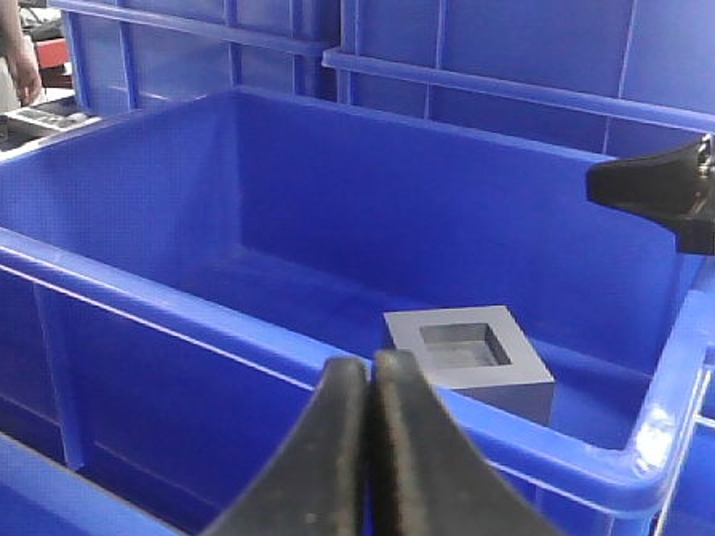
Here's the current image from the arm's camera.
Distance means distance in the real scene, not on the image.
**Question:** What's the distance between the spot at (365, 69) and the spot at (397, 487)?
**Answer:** 792 mm

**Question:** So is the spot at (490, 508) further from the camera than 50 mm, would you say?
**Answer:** yes

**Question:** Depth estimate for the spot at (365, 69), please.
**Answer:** 847 mm

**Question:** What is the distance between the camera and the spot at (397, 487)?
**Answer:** 92 mm

